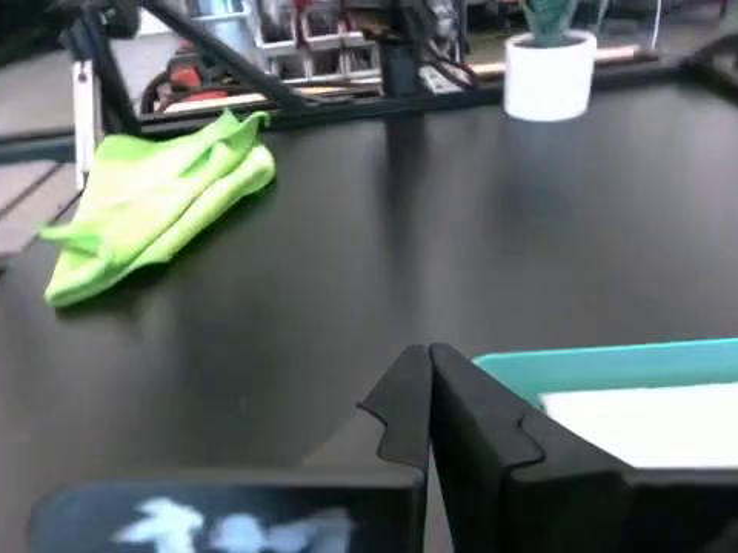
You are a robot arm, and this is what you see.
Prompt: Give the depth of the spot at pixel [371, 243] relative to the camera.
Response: Approx. 382 mm.

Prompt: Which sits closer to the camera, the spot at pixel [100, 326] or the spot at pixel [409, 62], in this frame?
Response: The spot at pixel [100, 326].

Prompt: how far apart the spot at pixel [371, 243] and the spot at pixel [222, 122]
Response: Approx. 288 mm.

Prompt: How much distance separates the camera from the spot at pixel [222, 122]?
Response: Approx. 564 mm.

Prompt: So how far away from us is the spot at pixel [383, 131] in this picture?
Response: Approx. 570 mm.

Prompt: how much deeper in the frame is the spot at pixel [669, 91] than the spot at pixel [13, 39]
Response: Approx. 253 mm.

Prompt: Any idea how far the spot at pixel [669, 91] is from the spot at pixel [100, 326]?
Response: Approx. 634 mm.

